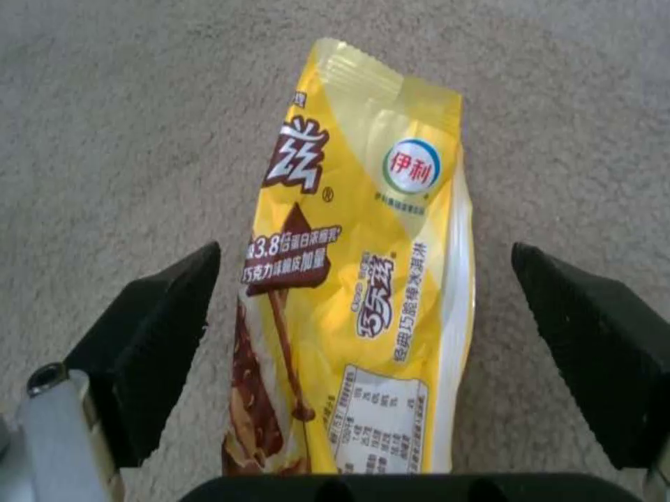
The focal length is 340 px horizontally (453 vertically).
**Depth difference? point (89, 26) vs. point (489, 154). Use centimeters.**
Roughly 5.6 centimetres.

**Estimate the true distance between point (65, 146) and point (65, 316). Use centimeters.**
Best guess: 7.7 centimetres.

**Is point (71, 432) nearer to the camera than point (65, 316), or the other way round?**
Point (71, 432), I think.

